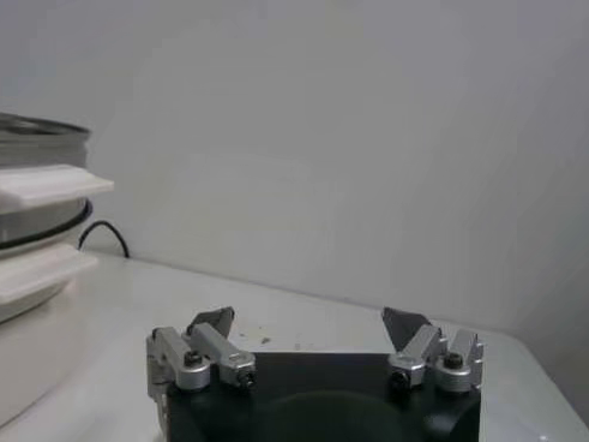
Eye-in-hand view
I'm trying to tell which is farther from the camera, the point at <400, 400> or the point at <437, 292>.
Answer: The point at <437, 292>.
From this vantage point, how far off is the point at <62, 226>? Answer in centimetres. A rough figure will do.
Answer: 30 centimetres.
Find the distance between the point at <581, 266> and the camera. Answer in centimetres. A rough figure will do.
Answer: 53 centimetres.
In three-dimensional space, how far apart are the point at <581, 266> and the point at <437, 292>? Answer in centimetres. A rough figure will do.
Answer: 19 centimetres.
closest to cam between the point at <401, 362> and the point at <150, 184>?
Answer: The point at <401, 362>.
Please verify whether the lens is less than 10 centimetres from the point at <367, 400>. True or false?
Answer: False.
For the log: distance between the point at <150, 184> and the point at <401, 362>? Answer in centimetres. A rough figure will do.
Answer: 55 centimetres.
